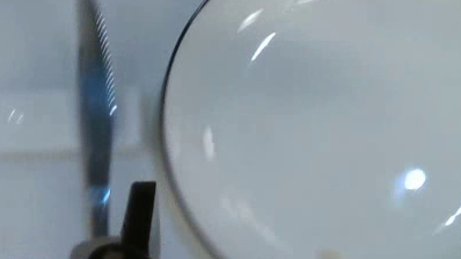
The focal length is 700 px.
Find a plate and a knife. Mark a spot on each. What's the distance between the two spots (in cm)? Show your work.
Plate: at (365, 71), depth ≈ 34.2 cm
Knife: at (97, 107), depth ≈ 34.3 cm
Difference in the image plane ≈ 13.2 cm
Depth difference = 34.3 - 34.2 = 0.1 cm
Distance = √(difference in the image plane² + depth difference²) = √(13.2² + 0.1²) = 13.2 cm
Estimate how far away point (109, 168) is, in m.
0.344
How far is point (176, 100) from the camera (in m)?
0.323
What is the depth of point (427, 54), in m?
0.338
